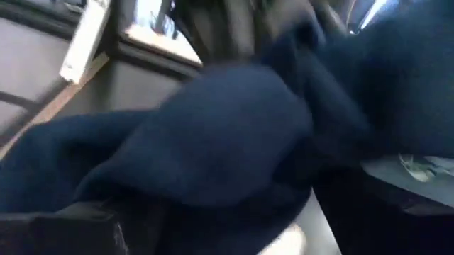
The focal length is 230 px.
<question>Find the navy towel and give the pixel.</question>
<answer><213, 142></answer>
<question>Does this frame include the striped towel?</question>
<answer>No.</answer>
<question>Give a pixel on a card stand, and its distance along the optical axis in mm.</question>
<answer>I don't see any card stand in this image.</answer>
